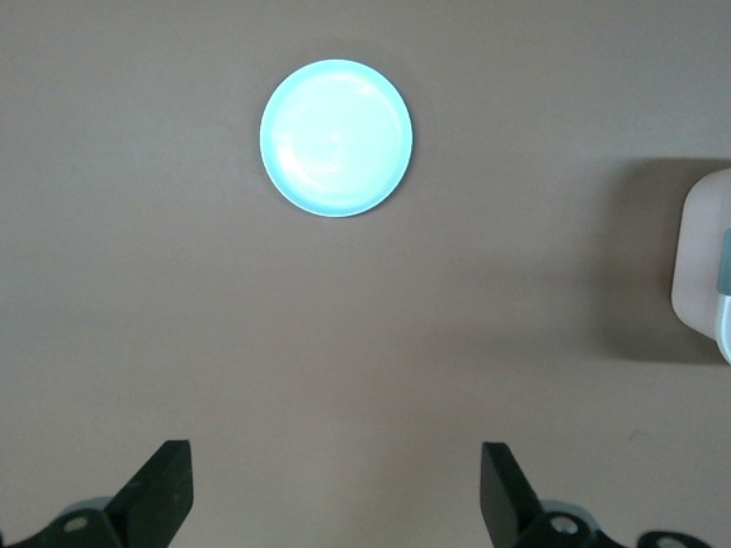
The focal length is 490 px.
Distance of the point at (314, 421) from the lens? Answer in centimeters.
66.8
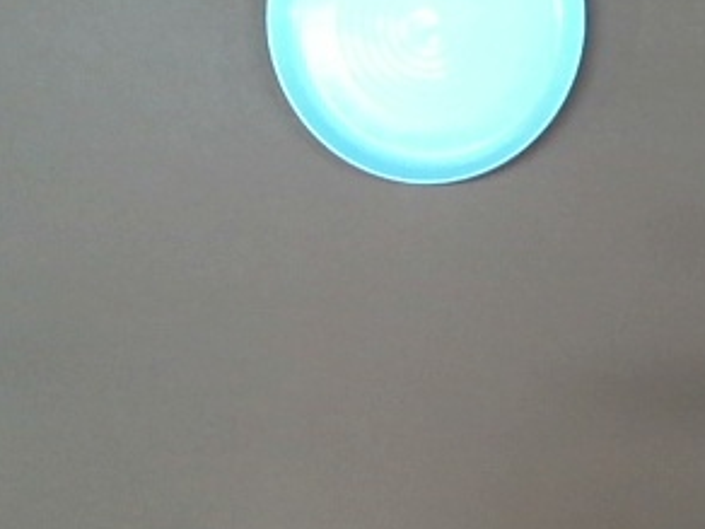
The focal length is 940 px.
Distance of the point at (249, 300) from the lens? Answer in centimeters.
61.8
